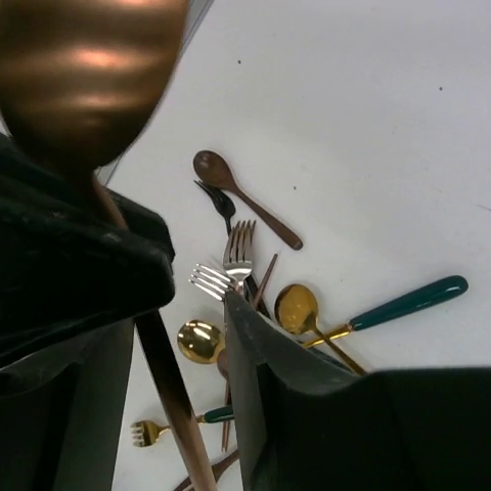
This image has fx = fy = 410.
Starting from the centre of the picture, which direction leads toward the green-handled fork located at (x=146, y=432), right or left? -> left
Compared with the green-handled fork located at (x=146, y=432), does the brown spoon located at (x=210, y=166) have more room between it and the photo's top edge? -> no
